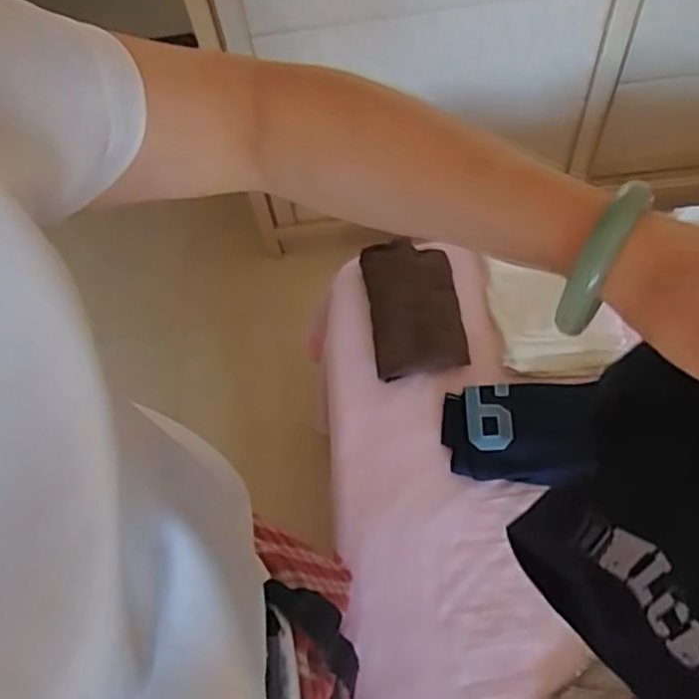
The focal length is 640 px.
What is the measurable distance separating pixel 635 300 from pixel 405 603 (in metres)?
0.706

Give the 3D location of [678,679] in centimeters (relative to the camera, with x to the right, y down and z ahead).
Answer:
(28.2, 28.3, 55.8)

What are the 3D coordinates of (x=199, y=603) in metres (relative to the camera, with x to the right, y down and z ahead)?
(-0.064, 0.109, 0.272)

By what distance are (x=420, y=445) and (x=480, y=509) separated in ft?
0.400

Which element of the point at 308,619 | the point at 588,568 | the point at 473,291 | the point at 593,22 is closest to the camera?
the point at 308,619

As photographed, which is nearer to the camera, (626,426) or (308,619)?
(308,619)

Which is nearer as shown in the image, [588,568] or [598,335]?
[588,568]

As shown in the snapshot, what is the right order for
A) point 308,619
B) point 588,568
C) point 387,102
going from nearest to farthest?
1. point 387,102
2. point 308,619
3. point 588,568

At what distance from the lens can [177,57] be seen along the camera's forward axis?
0.322 m

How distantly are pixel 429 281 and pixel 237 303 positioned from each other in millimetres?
765

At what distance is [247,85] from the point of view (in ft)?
1.077

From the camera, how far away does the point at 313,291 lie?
1655 mm

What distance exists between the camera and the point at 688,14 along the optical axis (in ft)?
4.303

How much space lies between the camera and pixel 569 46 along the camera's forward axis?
125.6cm

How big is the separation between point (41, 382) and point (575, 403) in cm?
83.2

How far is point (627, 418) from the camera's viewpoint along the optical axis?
2.873ft

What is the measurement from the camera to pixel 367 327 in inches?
42.21

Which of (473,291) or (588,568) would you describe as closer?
(588,568)

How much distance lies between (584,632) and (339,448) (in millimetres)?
436

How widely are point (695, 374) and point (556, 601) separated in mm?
477

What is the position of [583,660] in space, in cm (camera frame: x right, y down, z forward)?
(28.8, 38.3, 79.8)

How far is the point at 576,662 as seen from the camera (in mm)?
800

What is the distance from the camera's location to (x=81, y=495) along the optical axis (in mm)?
204
